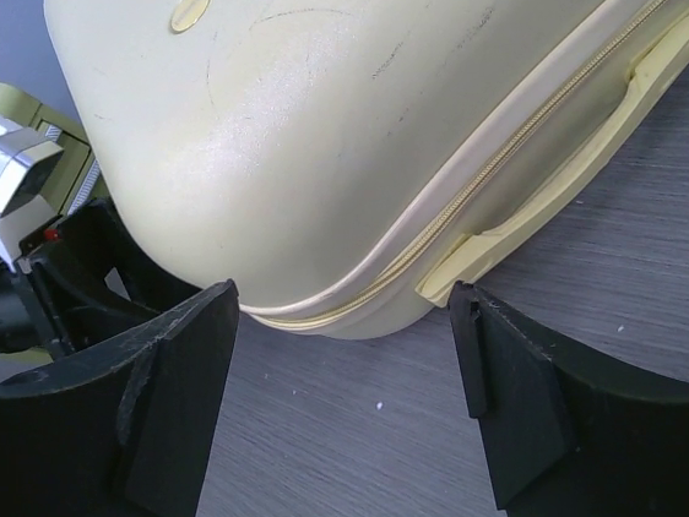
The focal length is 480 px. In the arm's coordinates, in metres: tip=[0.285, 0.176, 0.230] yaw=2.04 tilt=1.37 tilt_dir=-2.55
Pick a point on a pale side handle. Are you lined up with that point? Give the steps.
Pale side handle: pixel (573, 172)
Going straight down, the gripper lands at: (514, 391)
Offset right in the image ~ 0.066 m
Offset up in the image ~ 0.102 m
Image right, in the arm's axes = (cos(yaw), sin(yaw)) = (cos(2.04), sin(2.04)) = (-0.452, 0.892)
Image up, in the arm's axes = (-sin(yaw), cos(yaw)) = (-0.892, -0.452)
Move = offset right * image right + offset up * image up = 0.066 * (-0.452, 0.892) + 0.102 * (-0.892, -0.452) = (-0.121, 0.013) m
Target = tip + move = (0.285, 0.176) + (-0.121, 0.013) = (0.164, 0.189) m
Length of the move = sqrt((-0.121)**2 + 0.013**2) = 0.122 m
Lined up (within 0.02 m)? 0.122 >= 0.02, so no
